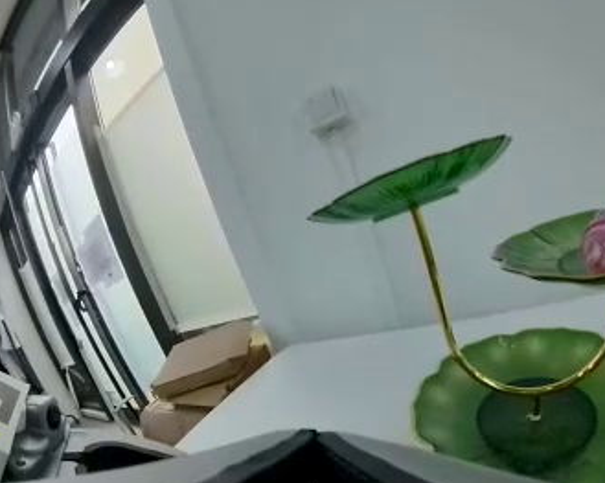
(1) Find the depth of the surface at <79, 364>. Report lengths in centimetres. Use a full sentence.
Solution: From where the picture was taken, the surface at <79, 364> is about 210.3 centimetres away.
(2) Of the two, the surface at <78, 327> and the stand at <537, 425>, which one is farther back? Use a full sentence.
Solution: Comparing the stand at <537, 425> and the surface at <78, 327>, the more distant object is the surface at <78, 327>.
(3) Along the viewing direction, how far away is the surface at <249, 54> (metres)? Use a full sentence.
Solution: The distance between the lens and the surface at <249, 54> is 0.662 metres.
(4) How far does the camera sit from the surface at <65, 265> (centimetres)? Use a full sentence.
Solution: The surface at <65, 265> has a depth from the camera of 177.2 centimetres.
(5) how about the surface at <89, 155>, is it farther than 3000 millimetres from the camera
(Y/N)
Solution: N
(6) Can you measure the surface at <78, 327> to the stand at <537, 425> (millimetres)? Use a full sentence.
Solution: The distance from the surface at <78, 327> to the stand at <537, 425> is 2880 millimetres.
